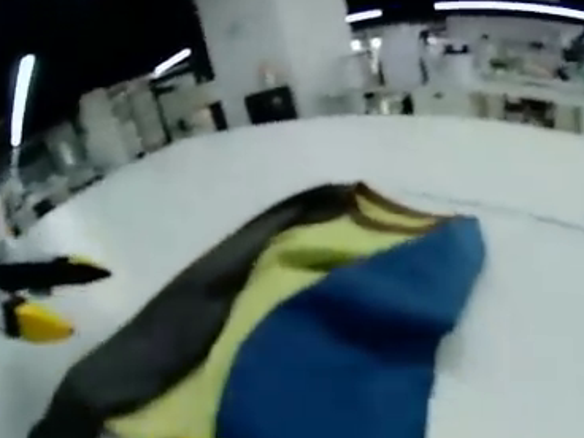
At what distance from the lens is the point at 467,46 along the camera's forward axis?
4.904m

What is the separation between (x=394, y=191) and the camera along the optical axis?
447 mm

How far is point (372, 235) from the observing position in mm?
336

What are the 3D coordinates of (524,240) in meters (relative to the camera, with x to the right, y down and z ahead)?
(0.232, 0.009, 0.279)

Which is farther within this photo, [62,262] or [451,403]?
[62,262]

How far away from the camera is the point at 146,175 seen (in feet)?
3.775

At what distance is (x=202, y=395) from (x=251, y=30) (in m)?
3.083

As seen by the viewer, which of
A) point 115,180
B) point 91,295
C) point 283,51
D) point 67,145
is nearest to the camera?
point 91,295

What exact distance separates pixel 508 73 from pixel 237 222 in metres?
5.503

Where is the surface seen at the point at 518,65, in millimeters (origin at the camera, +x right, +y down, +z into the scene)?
(3611, -2869, 4280)

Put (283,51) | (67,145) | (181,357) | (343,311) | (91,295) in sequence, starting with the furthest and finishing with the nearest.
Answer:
1. (67,145)
2. (283,51)
3. (91,295)
4. (181,357)
5. (343,311)

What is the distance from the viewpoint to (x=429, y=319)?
0.181m

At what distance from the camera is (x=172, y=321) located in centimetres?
26.0

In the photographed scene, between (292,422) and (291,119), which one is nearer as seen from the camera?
(292,422)

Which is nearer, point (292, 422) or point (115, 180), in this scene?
point (292, 422)

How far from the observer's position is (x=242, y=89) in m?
3.017

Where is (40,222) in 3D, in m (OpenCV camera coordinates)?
(-1.174, -0.062, 1.248)

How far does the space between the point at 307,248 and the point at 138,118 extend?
6299 mm

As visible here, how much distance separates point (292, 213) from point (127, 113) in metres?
6.206

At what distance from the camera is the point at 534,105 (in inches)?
141.88

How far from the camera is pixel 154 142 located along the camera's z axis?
5.802m

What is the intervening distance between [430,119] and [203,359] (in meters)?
0.924

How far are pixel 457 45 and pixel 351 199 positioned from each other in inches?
252.80
